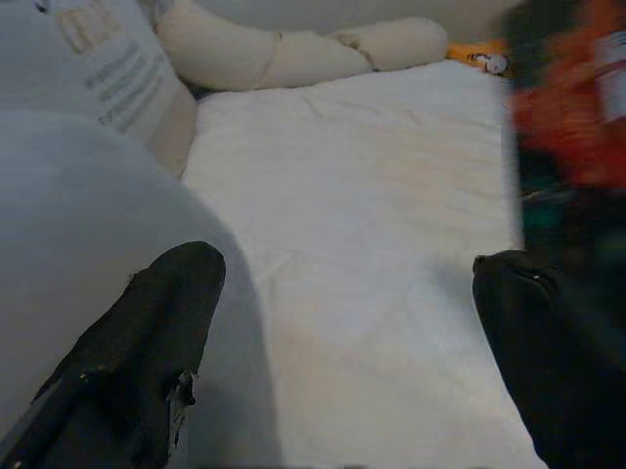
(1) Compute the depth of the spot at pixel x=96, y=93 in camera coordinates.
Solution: Roughly 46.2 centimetres.
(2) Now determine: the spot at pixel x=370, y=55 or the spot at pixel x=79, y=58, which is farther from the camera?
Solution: The spot at pixel x=370, y=55.
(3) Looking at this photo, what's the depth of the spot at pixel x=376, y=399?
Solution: Roughly 29.4 centimetres.
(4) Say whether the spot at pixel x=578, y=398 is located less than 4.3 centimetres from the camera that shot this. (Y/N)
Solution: N.
